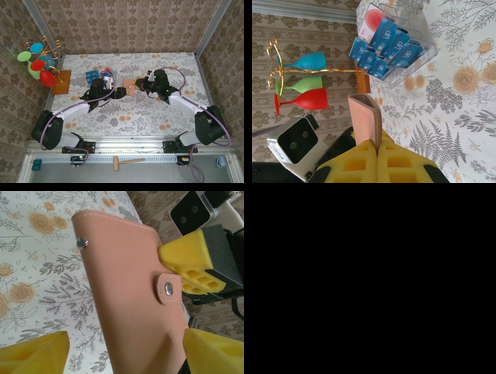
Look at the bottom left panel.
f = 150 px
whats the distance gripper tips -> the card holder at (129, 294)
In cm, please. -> 3.1 cm
